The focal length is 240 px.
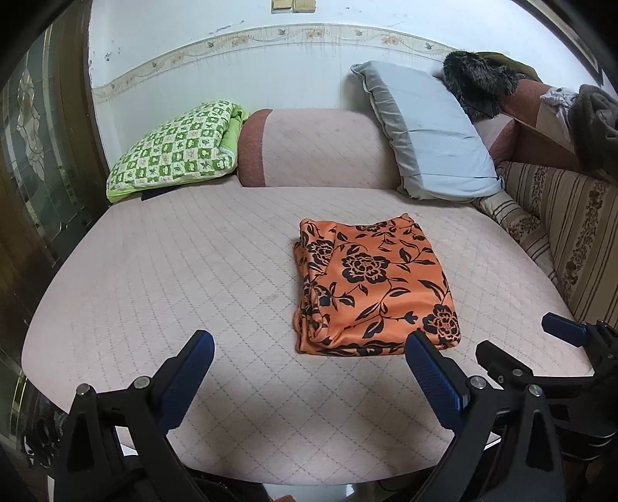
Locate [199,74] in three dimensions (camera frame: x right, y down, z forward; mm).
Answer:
(-463, -817, 705)

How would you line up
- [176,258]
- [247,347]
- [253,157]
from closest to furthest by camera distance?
[247,347] < [176,258] < [253,157]

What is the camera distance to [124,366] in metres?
0.275

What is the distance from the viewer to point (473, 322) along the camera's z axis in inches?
13.77

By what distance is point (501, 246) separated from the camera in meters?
0.527

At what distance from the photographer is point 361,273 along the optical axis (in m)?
0.352

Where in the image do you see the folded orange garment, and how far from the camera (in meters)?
[371, 286], 0.332 meters

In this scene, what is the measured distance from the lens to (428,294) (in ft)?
1.047

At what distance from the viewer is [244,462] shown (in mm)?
198

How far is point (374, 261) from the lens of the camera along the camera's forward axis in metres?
0.371

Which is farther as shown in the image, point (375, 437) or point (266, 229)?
point (266, 229)

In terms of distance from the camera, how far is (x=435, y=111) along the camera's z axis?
58.0cm

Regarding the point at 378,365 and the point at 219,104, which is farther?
the point at 219,104

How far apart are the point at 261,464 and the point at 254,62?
1181 mm

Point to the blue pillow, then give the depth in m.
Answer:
(429,131), 0.571 m

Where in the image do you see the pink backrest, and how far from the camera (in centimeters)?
(317,147), 69.6 centimeters

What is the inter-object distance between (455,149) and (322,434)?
2.622ft

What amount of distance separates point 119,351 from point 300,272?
365 mm

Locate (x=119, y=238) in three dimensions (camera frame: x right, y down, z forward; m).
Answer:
(-0.544, -0.072, 0.528)

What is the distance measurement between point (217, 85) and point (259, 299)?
0.948 m
